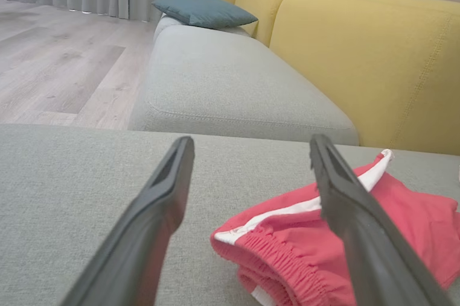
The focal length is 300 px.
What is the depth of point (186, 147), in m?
0.10
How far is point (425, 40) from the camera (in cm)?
66.8
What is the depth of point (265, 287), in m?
0.21
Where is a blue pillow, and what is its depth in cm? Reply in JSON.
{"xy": [205, 12], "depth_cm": 166.2}
